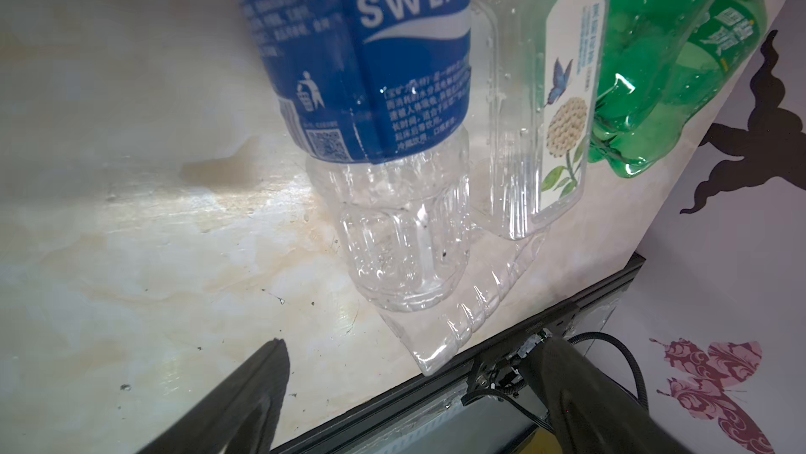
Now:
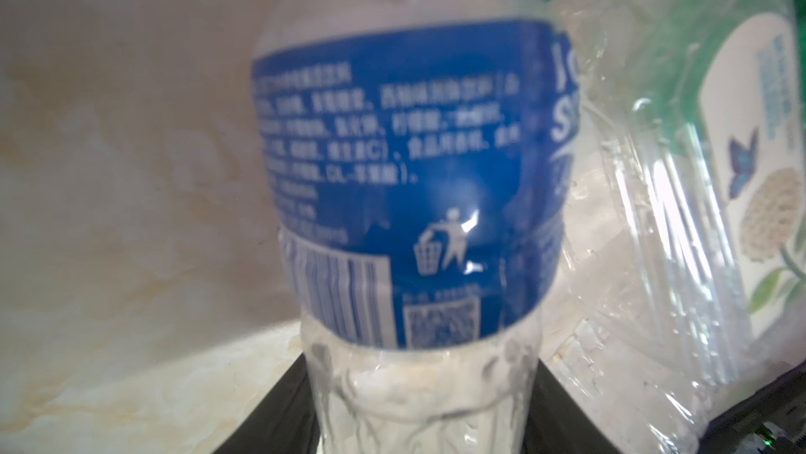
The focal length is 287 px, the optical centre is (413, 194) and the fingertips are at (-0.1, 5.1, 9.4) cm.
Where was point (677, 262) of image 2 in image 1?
[512, 141]
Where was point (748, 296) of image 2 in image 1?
[543, 178]
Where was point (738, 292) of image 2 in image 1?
[538, 172]
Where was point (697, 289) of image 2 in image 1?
[518, 165]
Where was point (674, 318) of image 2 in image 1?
[502, 187]
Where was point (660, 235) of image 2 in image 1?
[506, 119]
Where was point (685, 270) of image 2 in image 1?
[515, 149]
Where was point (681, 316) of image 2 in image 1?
[506, 186]
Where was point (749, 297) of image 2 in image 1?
[543, 179]
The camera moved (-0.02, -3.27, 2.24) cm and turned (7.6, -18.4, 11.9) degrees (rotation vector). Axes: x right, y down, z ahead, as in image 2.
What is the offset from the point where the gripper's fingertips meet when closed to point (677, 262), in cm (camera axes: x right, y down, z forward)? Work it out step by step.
Same point in image 1: (512, 141)
Lens distortion: small
Without the rotation = (512, 141) rotated by (-7.6, 18.4, -11.9) degrees = (616, 141)
Parallax in y = 141 - 262 = -121 px
Pixels from centre = 141 - 194 = -53 px
Depth = (focal length × move down - pixels from centre × move ahead) / parallax = (287 × (-3.27) - (-53) × 2.24) / (-121) = (-938.49 - (-118.72)) / (-121) = -819.77 / (-121) = 6.8 cm
Right of the camera = (x - centre x) × depth / focal length = (677 - 413) × 6.8 / 287 = 6.3 cm
Down from the camera = (y - centre y) × depth / focal length = (262 - 194) × 6.8 / 287 = 1.6 cm
Offset = (right, down, depth) - fingertips = (6.3, 1.6, 6.8) - (-0.1, 5.1, 9.4) = (6.4, -3.5, -2.6) cm
Would closing now pinch that exact spot? no
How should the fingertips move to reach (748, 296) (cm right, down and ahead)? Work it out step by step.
Same point in image 1: (543, 178)
Lens distortion: small
Without the rotation = (543, 178) rotated by (-7.6, 18.4, -11.9) degrees = (673, 173)
Parallax in y = 173 - 296 = -123 px
Pixels from centre = 173 - 194 = -21 px
Depth = (focal length × move down - pixels from centre × move ahead) / parallax = (287 × (-3.27) - (-21) × 2.24) / (-123) = (-938.49 - (-47.04)) / (-123) = -891.45 / (-123) = 7.2 cm
Right of the camera ≈ 8.5 cm
Down from the camera ≈ 2.4 cm
Offset = (right, down, depth) - fingertips = (8.5, 2.4, 7.2) - (-0.1, 5.1, 9.4) = (8.6, -2.7, -2.2) cm
Would closing now pinch that exact spot? no
